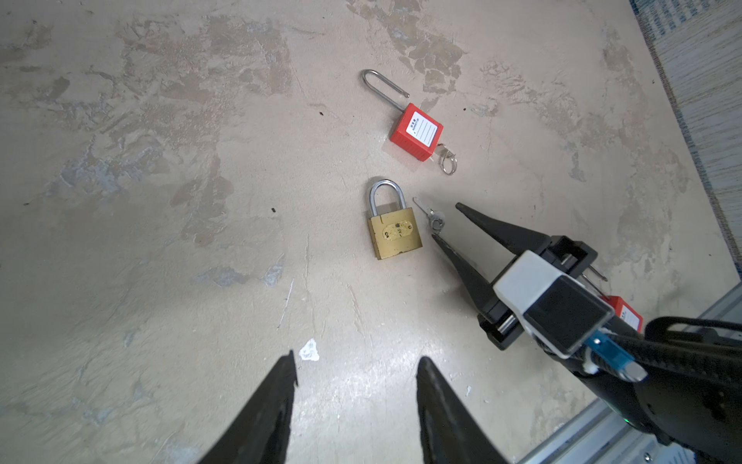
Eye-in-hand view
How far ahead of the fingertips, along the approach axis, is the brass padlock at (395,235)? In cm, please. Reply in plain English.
Along where the gripper points, the separation between its tips and the brass padlock at (395,235) is 15.7 cm.
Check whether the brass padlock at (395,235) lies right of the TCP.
Yes
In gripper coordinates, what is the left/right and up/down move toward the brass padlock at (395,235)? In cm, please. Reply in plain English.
The in-plane displacement from the gripper axis to the brass padlock at (395,235) amounts to 4.0 cm to the right and 3.3 cm down.
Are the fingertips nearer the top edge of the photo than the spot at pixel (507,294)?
No.
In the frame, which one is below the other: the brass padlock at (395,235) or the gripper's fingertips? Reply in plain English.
The gripper's fingertips appear below the brass padlock at (395,235) in the frame.
